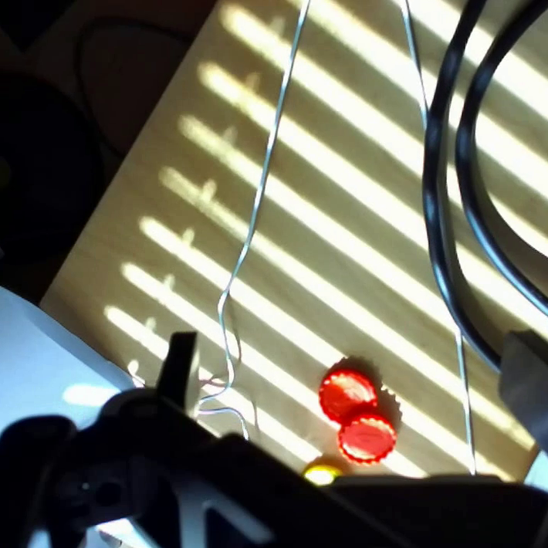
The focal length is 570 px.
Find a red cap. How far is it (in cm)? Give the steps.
Pixel: (348, 394)
Edges: (320, 405), (370, 380)
Span in pixels = √((370 − 320)² + (405 − 380)²) = 56 px
True span ≈ 3.0 cm
Depth = focal length × true span / span in pixels = 570 × 3.0 / 56 = 30.5 cm
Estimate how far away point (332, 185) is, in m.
0.284
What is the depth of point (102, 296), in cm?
31.5
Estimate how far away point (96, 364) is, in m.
0.319
